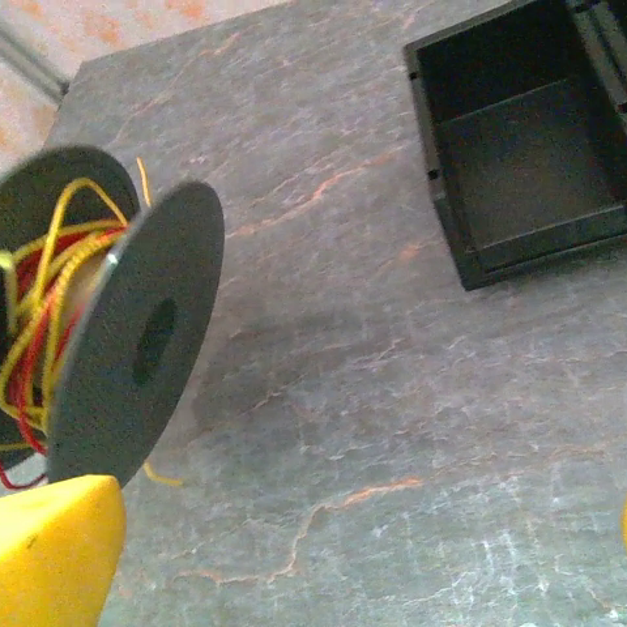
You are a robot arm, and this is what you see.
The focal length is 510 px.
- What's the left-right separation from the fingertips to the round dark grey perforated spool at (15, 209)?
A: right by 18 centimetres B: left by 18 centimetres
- B
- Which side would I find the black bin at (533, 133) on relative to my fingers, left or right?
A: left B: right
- B
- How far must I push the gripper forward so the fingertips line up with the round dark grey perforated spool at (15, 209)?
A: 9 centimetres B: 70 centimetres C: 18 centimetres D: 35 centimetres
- C
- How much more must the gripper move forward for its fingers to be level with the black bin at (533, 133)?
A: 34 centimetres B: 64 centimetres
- A
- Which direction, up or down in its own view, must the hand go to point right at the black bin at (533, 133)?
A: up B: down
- A
